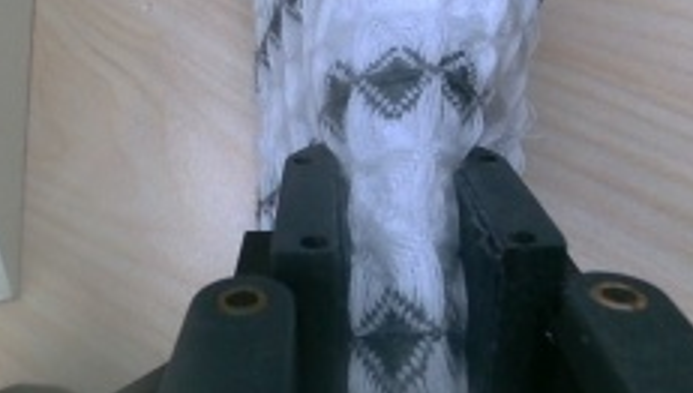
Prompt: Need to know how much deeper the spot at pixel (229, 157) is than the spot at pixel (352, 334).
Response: 7.5 cm

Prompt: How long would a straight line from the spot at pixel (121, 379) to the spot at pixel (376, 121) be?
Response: 8.6 cm

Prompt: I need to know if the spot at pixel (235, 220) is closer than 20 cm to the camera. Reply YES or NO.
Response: YES

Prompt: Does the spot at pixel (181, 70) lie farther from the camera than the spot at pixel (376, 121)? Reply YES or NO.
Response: YES

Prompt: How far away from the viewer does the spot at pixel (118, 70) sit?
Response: 17.0 cm

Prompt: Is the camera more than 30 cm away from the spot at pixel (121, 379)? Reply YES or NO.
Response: NO

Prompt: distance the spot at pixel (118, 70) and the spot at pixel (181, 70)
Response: 1.7 cm

